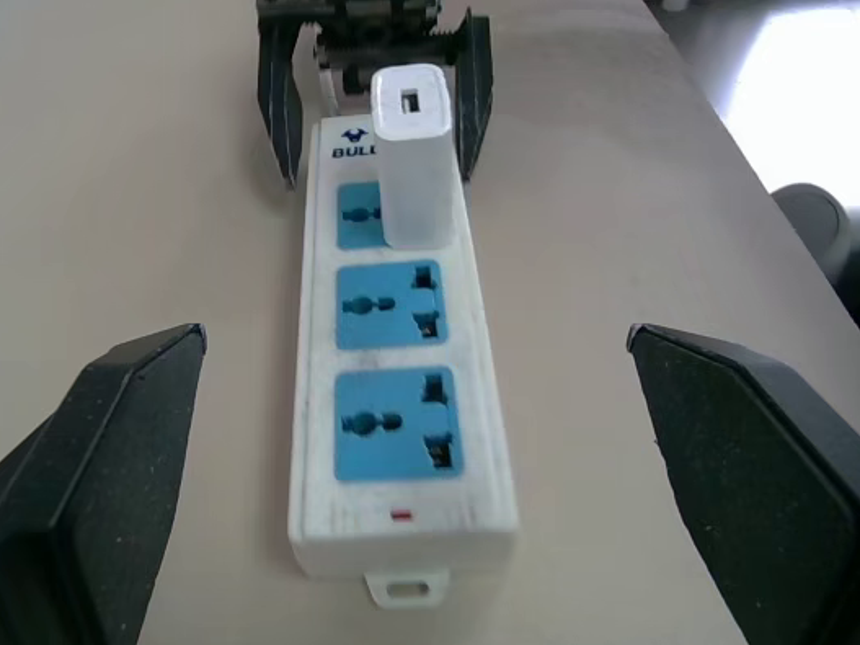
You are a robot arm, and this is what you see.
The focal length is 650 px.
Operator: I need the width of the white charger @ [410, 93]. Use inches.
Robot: approx. 0.9in
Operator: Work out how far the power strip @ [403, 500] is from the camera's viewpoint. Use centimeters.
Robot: approx. 16.4cm
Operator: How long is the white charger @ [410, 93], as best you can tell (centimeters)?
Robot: approx. 5.7cm
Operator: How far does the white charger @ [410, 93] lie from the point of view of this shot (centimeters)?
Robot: approx. 19.9cm
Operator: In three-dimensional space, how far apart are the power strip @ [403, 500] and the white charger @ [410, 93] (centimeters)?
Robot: approx. 12.0cm
